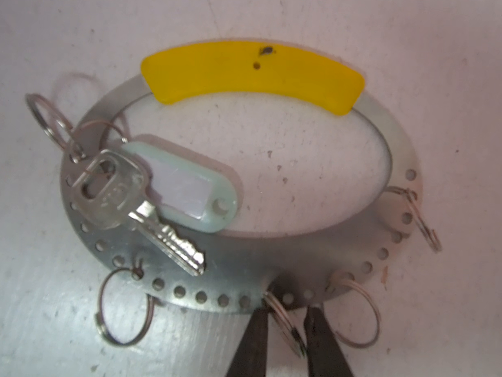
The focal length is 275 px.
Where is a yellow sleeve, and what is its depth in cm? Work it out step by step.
Position in the image: (253, 74)
Endpoints: (140, 68), (364, 82)
Size in pixels = √((364 - 140)² + (82 - 68)²) = 224 px
Real size ≈ 8.3 cm
Distance = focal length × real size / size in pixels = 275 × 8.3 / 224 = 10.2 cm
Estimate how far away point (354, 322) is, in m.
0.11
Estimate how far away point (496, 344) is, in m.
0.11
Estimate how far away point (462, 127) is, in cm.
11.3
